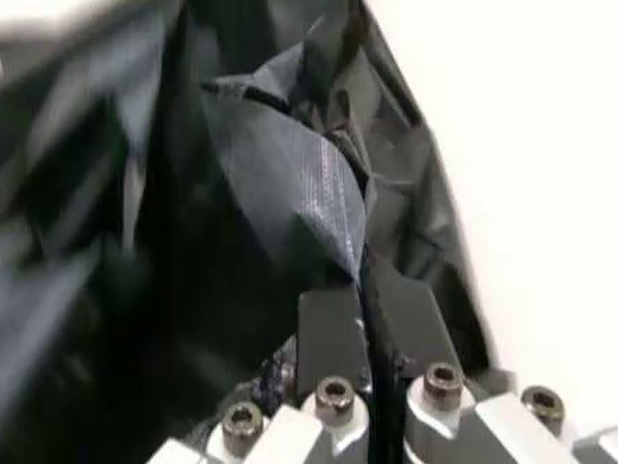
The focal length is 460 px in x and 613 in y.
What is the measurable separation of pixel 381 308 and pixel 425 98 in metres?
0.226

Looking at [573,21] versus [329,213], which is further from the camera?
[573,21]

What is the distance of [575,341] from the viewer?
32.2cm

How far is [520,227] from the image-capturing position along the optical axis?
1.039 feet

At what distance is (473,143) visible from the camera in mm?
312

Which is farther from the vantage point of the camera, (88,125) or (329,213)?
(88,125)

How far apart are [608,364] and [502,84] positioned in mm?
170

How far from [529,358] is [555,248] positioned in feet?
0.203

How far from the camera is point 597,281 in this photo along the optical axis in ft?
1.044

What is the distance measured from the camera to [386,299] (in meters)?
0.112

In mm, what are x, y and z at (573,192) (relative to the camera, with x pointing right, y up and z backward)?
(183, 20, -314)

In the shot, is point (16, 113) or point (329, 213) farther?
point (16, 113)

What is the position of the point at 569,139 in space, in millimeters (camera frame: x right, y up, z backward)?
(177, 47, -311)

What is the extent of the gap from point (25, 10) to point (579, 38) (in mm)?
373

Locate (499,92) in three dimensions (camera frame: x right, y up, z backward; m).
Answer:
(0.128, 0.070, -0.310)

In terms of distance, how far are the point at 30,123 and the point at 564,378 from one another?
370 mm

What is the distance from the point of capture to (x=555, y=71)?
1.009 feet

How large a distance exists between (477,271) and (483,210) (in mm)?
32

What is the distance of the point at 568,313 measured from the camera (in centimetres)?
32.1

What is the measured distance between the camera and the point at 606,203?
314 millimetres

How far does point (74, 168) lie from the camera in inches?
9.88
